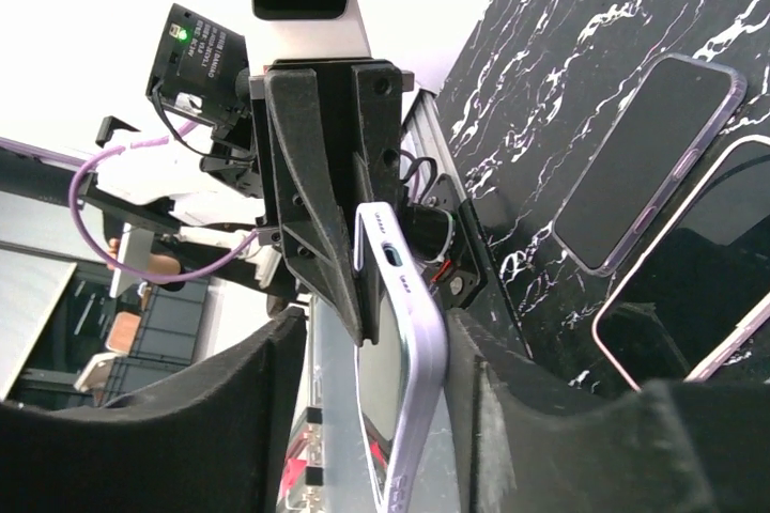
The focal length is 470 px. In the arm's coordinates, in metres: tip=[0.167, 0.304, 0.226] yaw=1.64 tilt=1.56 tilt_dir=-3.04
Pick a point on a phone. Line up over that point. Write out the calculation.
Phone: pixel (690, 93)
Going straight down, the gripper lands at: (385, 319)
Offset right in the picture ≈ 0.060 m
Offset up in the picture ≈ 0.183 m
Picture right, in the arm's axes = (cos(yaw), sin(yaw)) = (cos(1.64), sin(1.64)) = (-0.069, 0.998)
Picture up, in the arm's axes = (-sin(yaw), cos(yaw)) = (-0.998, -0.069)
Move = offset right · picture right + offset up · picture up = 0.060 · (-0.069, 0.998) + 0.183 · (-0.998, -0.069) = (-0.187, 0.047) m
Target = tip + move = (0.167, 0.304) + (-0.187, 0.047) = (-0.020, 0.351) m
Distance to move = √((-0.187)² + 0.047²) = 0.193 m
Lined up to begin with (within 0.02 m)? 0.193 ≥ 0.02, so no
